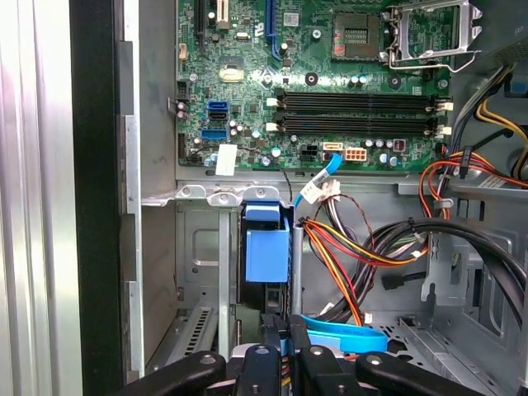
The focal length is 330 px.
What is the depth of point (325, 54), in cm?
29.0
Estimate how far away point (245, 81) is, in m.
0.29
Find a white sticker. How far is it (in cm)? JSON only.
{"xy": [226, 160], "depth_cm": 23.7}
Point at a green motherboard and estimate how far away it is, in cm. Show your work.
Location: (285, 80)
Edge pixels: (176, 81), (448, 87)
Span in the image = sqrt((448 - 176)^2 + (87 - 81)^2) = 272 px
Real span: about 24.5 cm
Distance from the camera = focal length * real span / span in the image = 330 * 24.5 / 272 = 29.7 cm
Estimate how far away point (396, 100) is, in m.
0.29
